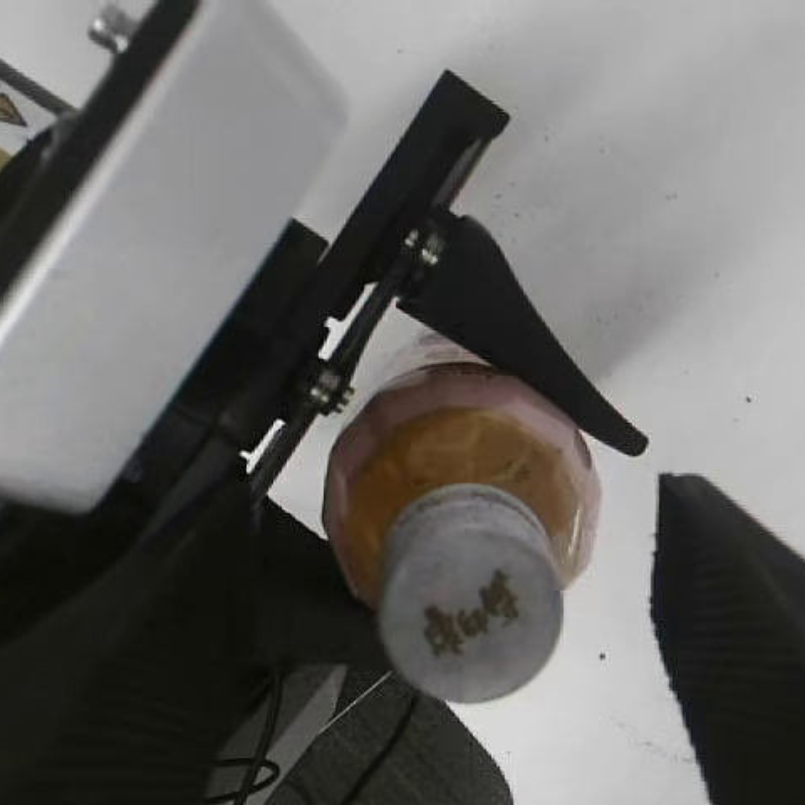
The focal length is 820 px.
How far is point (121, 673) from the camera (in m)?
0.075
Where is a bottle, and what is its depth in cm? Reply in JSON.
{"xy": [462, 498], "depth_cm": 13.1}
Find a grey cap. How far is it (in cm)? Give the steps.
Position in the image: (470, 607)
Opposite edges: (470, 485), (470, 701)
Apparent span = 701 - 485 = 216 px
True span ≈ 3.2 cm
Depth = focal length × true span / apparent span = 820 × 3.2 / 216 = 12.1 cm
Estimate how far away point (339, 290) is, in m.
0.160
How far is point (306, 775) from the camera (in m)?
1.049
